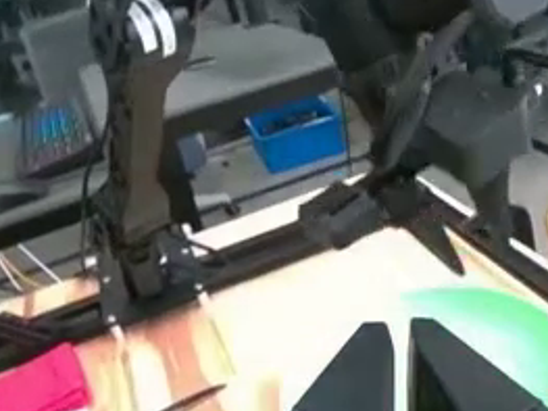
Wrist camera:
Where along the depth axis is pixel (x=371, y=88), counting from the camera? 37.7 centimetres
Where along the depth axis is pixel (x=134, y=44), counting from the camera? 55.5 centimetres
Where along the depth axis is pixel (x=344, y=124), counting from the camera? 325.3 centimetres
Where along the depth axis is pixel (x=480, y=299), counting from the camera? 62.5 centimetres
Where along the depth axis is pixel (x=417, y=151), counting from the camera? 38.2 centimetres
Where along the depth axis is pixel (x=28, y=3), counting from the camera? 350.4 centimetres
